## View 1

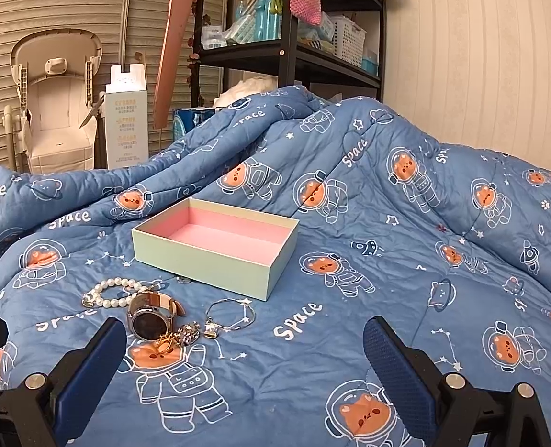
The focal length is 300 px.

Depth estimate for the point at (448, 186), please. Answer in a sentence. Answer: The point at (448, 186) sits 0.515 metres from the camera.
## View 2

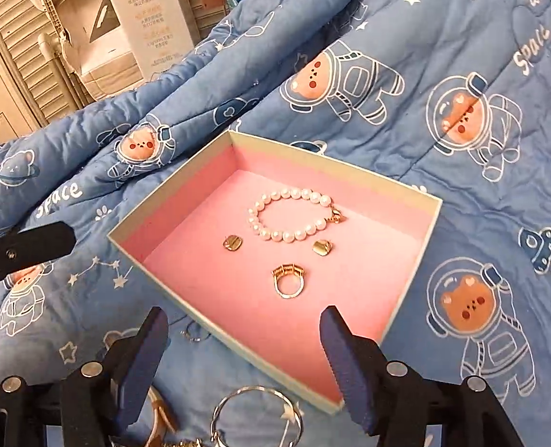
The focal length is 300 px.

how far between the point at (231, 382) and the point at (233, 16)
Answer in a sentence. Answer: The straight-line distance between the point at (231, 382) and the point at (233, 16) is 0.419 metres.
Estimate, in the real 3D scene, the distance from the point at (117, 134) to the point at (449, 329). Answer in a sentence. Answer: The real-world distance between the point at (117, 134) and the point at (449, 329) is approximately 0.378 metres.
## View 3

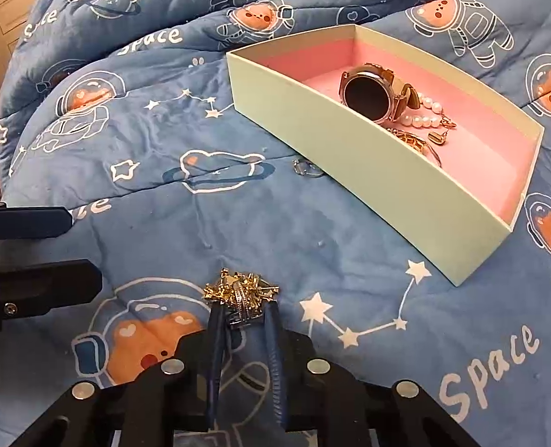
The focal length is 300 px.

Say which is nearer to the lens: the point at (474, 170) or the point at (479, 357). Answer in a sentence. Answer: Looking at the point at (474, 170) and the point at (479, 357), the camera sits closer to the point at (479, 357).
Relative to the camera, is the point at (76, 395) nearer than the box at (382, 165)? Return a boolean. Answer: true
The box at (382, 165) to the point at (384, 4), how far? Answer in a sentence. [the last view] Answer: Going straight from the box at (382, 165) to the point at (384, 4) covers 0.254 metres.
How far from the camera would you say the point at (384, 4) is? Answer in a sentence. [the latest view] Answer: The picture puts the point at (384, 4) at a depth of 0.244 metres.
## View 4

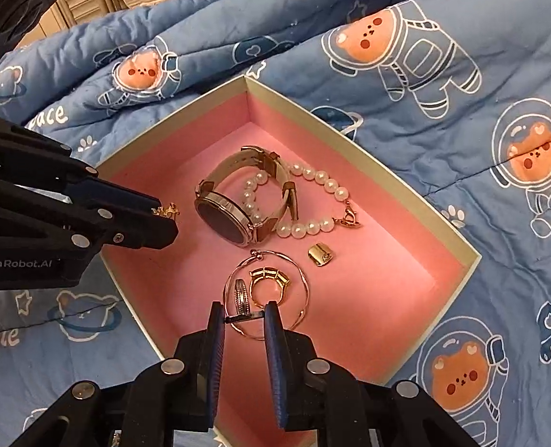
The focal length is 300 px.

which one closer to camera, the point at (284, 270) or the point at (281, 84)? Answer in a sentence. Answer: Weighing the point at (284, 270) against the point at (281, 84) for camera distance, the nearer is the point at (284, 270).
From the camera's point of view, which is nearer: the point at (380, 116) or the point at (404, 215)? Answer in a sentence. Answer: Between the point at (380, 116) and the point at (404, 215), the one that comes first in depth is the point at (404, 215).
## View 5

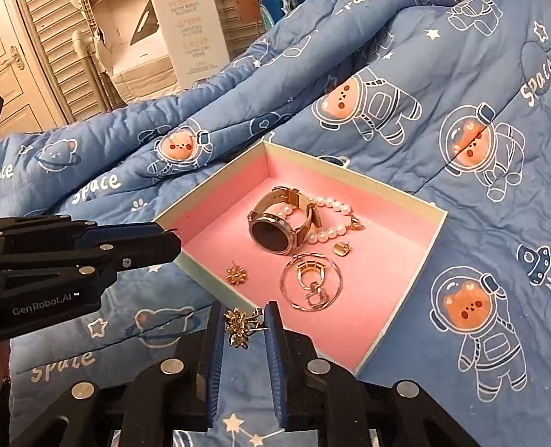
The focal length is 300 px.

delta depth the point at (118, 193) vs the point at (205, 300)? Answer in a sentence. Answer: Measured from the camera, the point at (118, 193) sits behind the point at (205, 300) by 0.081 metres.
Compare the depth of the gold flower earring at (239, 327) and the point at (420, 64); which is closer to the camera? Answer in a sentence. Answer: Between the gold flower earring at (239, 327) and the point at (420, 64), the one more in the foreground is the gold flower earring at (239, 327).
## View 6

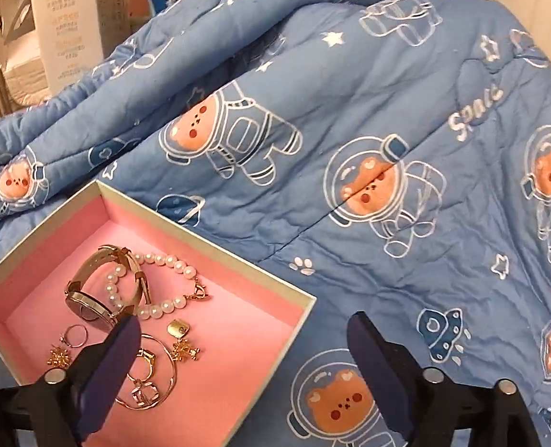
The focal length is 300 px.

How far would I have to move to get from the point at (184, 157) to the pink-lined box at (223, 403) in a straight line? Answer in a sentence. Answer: The estimated distance from the pink-lined box at (223, 403) to the point at (184, 157) is 0.185 metres.
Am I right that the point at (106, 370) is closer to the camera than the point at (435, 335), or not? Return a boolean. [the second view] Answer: true
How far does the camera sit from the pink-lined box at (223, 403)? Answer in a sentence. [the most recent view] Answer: The range from the camera to the pink-lined box at (223, 403) is 0.158 metres.
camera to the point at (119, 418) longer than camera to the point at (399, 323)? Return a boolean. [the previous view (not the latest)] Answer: false
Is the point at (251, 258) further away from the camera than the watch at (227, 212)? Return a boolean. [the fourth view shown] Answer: true
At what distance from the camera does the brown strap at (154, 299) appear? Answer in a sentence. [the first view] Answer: The brown strap at (154, 299) is at a depth of 0.304 metres.
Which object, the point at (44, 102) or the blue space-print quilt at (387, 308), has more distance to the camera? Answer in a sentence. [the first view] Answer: Out of the point at (44, 102) and the blue space-print quilt at (387, 308), the one further from the camera is the point at (44, 102).
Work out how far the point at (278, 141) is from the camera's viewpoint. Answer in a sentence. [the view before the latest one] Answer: The camera is separated from the point at (278, 141) by 0.332 metres.
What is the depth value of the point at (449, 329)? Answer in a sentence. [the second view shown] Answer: Measured from the camera, the point at (449, 329) is 0.165 metres away.
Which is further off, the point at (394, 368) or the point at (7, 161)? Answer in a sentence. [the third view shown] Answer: From the camera's viewpoint, the farther of the point at (394, 368) and the point at (7, 161) is the point at (7, 161).
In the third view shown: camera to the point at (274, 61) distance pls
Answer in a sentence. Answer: The picture puts the point at (274, 61) at a depth of 0.210 metres.
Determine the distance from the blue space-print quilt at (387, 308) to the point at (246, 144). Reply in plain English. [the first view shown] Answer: Straight-line distance, the blue space-print quilt at (387, 308) to the point at (246, 144): 0.408 metres.
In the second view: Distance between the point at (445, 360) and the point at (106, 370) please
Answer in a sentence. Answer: A string stretched from the point at (445, 360) to the point at (106, 370) would measure 0.187 metres.
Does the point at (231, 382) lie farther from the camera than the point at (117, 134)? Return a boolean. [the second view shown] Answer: false
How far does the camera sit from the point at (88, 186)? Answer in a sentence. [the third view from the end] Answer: The z-distance from the camera to the point at (88, 186) is 0.129 metres.
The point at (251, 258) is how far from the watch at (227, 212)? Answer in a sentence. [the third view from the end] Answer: The vector from the watch at (227, 212) to the point at (251, 258) has a length of 0.038 metres.
